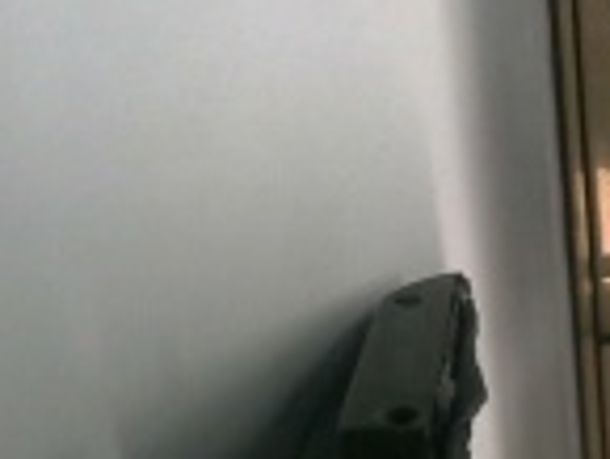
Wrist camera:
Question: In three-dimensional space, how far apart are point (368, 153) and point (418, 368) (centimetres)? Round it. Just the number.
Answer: 4

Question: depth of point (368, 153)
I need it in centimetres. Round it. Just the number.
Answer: 11

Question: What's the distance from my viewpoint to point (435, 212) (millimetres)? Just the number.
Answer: 116

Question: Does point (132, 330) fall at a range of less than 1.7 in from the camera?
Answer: no

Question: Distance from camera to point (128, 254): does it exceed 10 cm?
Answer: no

